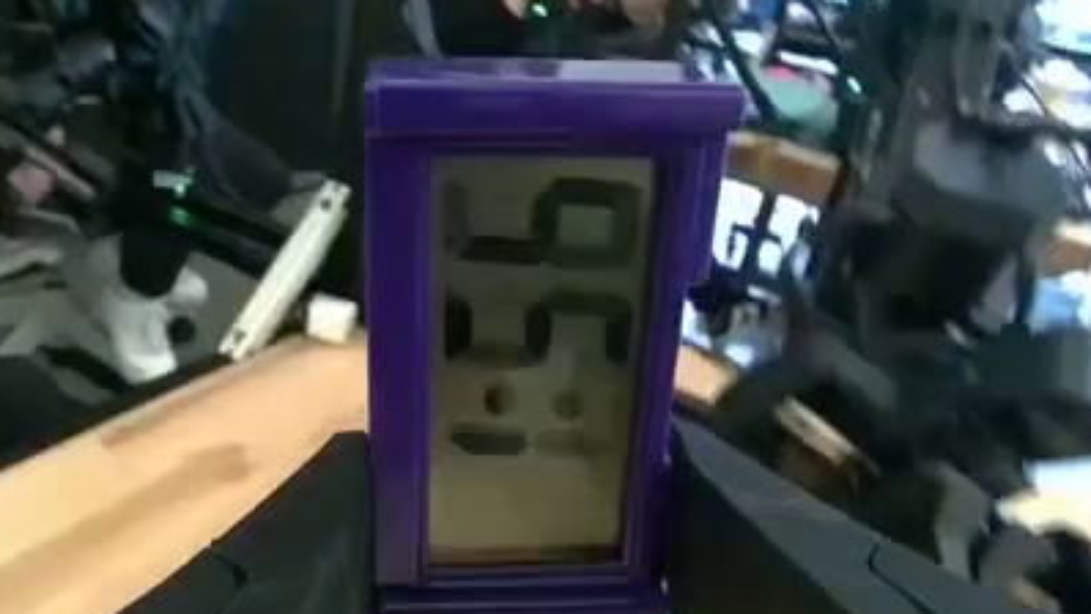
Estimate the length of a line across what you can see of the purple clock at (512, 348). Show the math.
Real span ≈ 3.1 cm
Opposite edges: (371, 348), (675, 348)
Span in the image = 675 - 371 = 304 px
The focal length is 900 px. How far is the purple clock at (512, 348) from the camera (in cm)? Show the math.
Depth = focal length * real span / span in the image = 900 * 3.1 / 304 = 9.2 cm
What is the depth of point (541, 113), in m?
0.08
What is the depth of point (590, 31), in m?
1.92
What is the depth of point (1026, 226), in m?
0.34
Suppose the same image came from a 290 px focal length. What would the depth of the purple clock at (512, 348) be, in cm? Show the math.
Depth = focal length * real span / span in the image = 290 * 3.1 / 304 = 3.0 cm
